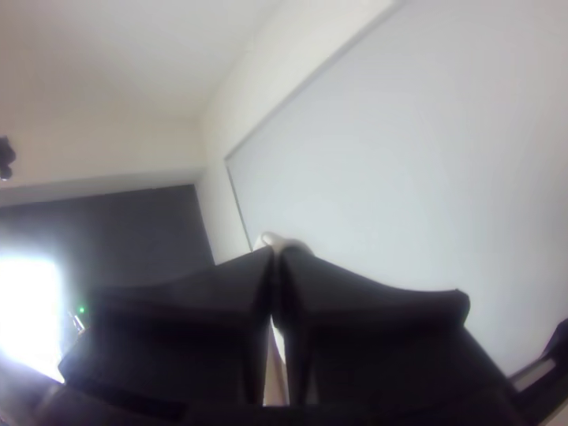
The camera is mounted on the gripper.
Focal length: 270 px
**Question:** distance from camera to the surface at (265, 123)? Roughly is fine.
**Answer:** 47 inches

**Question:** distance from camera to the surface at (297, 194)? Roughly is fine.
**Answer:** 44 inches

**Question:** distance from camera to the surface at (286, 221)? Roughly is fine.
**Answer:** 48 inches

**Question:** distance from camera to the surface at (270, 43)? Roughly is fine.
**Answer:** 41 inches

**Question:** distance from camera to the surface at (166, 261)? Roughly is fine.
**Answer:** 67 inches

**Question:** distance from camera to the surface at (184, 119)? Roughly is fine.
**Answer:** 66 inches

